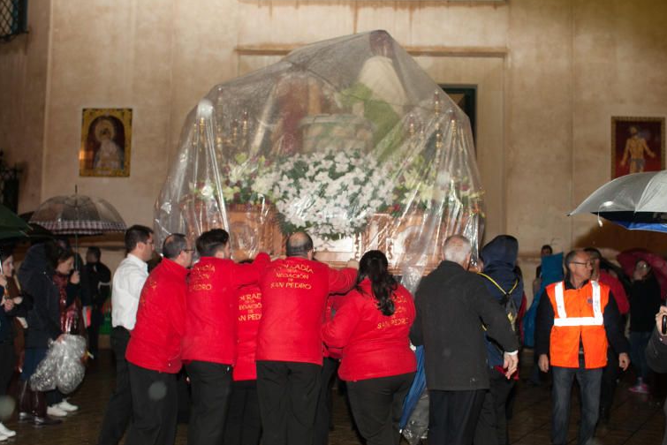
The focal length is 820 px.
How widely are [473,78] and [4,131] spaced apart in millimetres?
9059

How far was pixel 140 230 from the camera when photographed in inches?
267

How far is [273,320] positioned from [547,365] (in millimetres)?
2680

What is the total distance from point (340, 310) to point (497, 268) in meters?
1.42

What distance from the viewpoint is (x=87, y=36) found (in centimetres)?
1541

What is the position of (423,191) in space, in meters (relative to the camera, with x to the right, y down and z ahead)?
(0.75, -0.26, 6.79)

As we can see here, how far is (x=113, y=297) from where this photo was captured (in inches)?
275

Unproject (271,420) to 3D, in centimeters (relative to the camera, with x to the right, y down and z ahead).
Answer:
(-42, 133, 550)

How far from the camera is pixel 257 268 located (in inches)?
226

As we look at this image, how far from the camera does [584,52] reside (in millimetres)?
14863

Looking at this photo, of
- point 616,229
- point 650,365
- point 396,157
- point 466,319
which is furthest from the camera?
point 616,229

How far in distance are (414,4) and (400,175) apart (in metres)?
9.07

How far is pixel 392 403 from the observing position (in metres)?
5.71

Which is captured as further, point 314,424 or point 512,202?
point 512,202

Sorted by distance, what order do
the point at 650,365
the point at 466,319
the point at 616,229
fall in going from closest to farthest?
the point at 650,365, the point at 466,319, the point at 616,229

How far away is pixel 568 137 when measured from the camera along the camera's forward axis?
14814mm

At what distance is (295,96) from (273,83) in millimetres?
271

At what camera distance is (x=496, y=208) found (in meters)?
15.0

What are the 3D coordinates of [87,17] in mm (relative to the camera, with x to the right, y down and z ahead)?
(-4562, -3801, 15432)

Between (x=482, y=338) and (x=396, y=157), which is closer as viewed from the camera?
(x=482, y=338)

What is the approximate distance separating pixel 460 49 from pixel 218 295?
10.5 meters

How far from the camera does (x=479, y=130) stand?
594 inches

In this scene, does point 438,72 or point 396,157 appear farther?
point 438,72
